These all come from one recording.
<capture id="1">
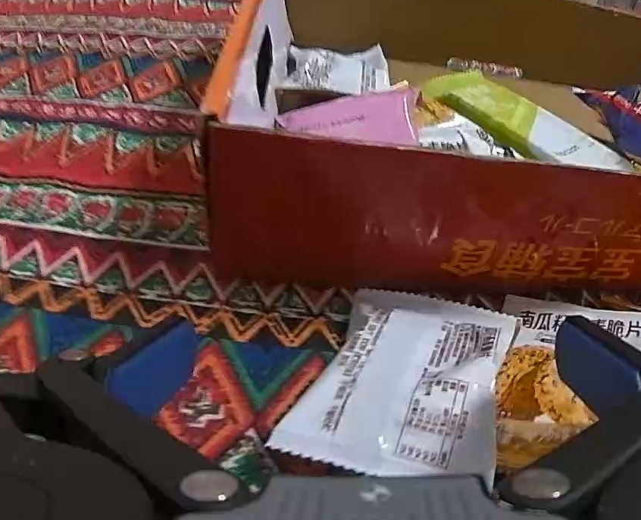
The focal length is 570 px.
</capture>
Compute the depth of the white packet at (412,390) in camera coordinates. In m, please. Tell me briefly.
Roughly 0.164 metres from the viewpoint.
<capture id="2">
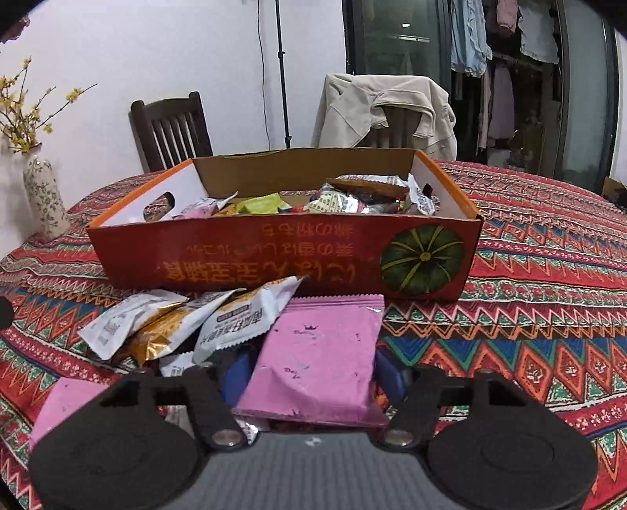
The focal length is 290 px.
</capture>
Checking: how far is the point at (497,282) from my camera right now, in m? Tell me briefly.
Around 0.222 metres.
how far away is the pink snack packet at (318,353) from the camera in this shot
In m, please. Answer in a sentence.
I'd estimate 0.130 metres.
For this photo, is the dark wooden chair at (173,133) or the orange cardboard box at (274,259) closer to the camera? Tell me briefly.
Should be the orange cardboard box.
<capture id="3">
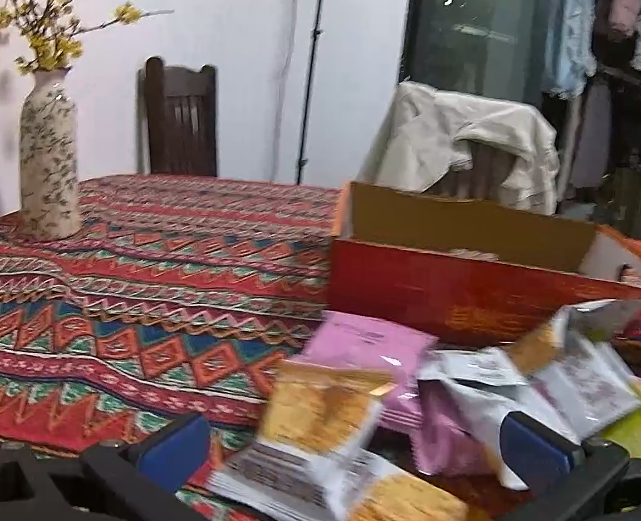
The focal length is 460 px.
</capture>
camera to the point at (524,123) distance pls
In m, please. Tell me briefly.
1.214 metres from the camera.
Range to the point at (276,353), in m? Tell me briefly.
0.298 metres.
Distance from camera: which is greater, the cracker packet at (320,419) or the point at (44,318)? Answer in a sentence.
It would be the point at (44,318).
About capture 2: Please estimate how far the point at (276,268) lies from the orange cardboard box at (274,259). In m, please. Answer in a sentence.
That's roughly 0.008 metres.
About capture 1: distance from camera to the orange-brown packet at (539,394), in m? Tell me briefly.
0.172 metres from the camera.
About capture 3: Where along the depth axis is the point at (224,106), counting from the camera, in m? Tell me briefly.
1.345 metres, roughly.
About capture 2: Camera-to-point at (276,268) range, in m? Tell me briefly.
Close to 0.206 metres.
